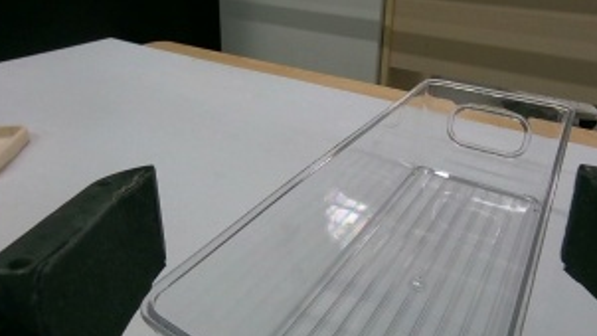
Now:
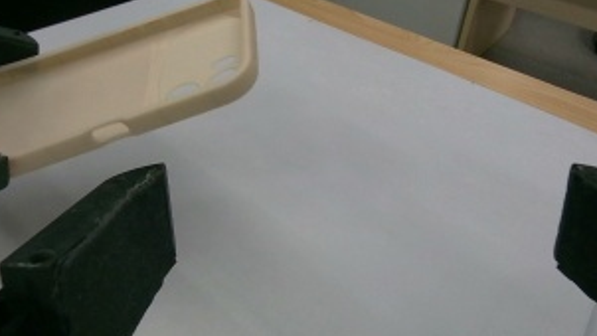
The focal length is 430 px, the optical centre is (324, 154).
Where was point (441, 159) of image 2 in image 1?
[282, 131]
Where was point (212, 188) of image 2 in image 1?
[67, 161]
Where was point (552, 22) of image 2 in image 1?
hidden
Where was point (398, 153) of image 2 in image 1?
[244, 130]
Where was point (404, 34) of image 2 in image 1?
[281, 68]
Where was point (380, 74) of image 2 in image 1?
[246, 86]
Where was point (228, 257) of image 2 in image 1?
[66, 201]
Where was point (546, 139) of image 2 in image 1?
[378, 114]
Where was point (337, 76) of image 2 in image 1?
[206, 90]
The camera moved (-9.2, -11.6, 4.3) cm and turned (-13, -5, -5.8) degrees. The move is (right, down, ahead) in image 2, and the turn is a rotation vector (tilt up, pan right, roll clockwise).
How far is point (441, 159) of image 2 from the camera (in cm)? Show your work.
Match in image 1: (282, 131)
Lens distortion: small
Without the rotation = (282, 131) rotated by (13, 5, 5.8) degrees = (327, 28)
Shift in y = 28 - 159 = -131 px
Pixels from centre = 28 - 154 = -126 px
Depth = (focal length · move down - pixels from centre · move ahead) / shift = (430 · (-11.6) - (-126) · 4.3) / (-131) = (-4988 - (-541.8)) / (-131) = -4446.2 / (-131) = 33.9 cm
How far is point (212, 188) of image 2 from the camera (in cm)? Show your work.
Match in image 1: (67, 161)
Lens distortion: small
Without the rotation = (67, 161) rotated by (13, 5, 5.8) degrees = (115, 40)
Shift in y = 40 - 188 = -148 px
Pixels from centre = 40 - 154 = -114 px
Depth = (focal length · move down - pixels from centre · move ahead) / shift = (430 · (-11.6) - (-114) · 4.3) / (-148) = (-4988 - (-490.2)) / (-148) = -4497.8 / (-148) = 30.4 cm
